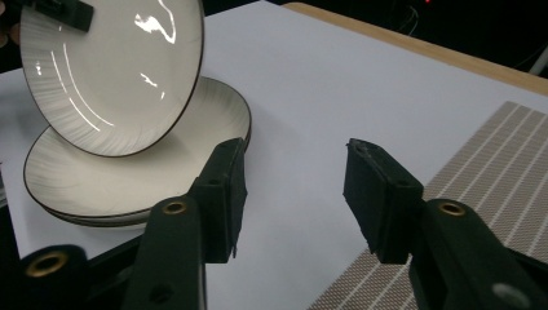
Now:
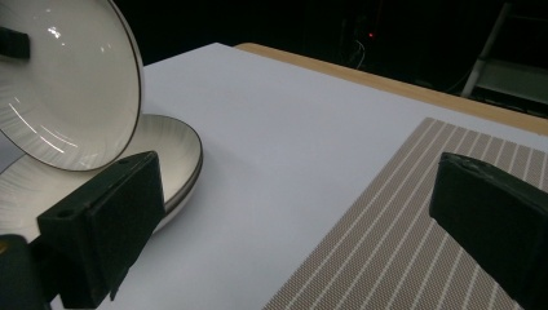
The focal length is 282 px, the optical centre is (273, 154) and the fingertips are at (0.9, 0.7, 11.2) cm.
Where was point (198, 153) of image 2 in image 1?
[247, 122]
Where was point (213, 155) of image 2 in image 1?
[259, 124]
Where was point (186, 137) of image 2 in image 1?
[233, 104]
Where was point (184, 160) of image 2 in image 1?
[229, 129]
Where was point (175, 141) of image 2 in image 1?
[219, 107]
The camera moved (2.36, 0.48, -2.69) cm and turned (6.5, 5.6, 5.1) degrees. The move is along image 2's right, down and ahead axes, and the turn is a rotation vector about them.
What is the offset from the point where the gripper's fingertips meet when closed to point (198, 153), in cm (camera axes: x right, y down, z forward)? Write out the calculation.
In image 1: (247, 122)
Lens distortion: small
With the camera's turn undone = (247, 122) rotated by (-6.5, -5.6, -5.1) degrees = (218, 158)
Disparity in x = 218 - 198 = 20 px
Pixels from centre = 218 - 273 = -55 px
Depth = (focal length * move right - pixels from centre * move ahead) / disparity = (282 * 2.36 - (-55) * (-2.69)) / 20 = (665.52 - 147.95) / 20 = 517.57 / 20 = 25.9 cm
Right of the camera = (x - centre x) * depth / focal length = (198 - 273) * 25.9 / 282 = -6.9 cm
Down from the camera = (y - centre y) * depth / focal length = (153 - 154) * 25.9 / 282 = -0.1 cm
Offset = (right, down, depth) - fingertips = (-6.9, -0.1, 25.9) - (0.9, 0.7, 11.2) = (-7.8, -0.8, 14.7) cm
Would the fingertips close on that exact spot? no
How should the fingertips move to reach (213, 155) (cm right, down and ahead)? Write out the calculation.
In image 1: (259, 124)
Lens distortion: small
With the camera's turn undone = (259, 124) rotated by (-6.5, -5.6, -5.1) degrees = (230, 159)
Disparity in x = 230 - 213 = 17 px
Pixels from centre = 230 - 273 = -43 px
Depth = (focal length * move right - pixels from centre * move ahead) / disparity = (282 * 2.36 - (-43) * (-2.69)) / 17 = (665.52 - 115.67) / 17 = 549.85 / 17 = 32.3 cm
Right of the camera = (x - centre x) * depth / focal length = (213 - 273) * 32.3 / 282 = -6.9 cm
Down from the camera = (y - centre y) * depth / focal length = (155 - 154) * 32.3 / 282 = 0.1 cm
Offset = (right, down, depth) - fingertips = (-6.9, 0.1, 32.3) - (0.9, 0.7, 11.2) = (-7.8, -0.6, 21.1) cm
Would the fingertips close on that exact spot? no
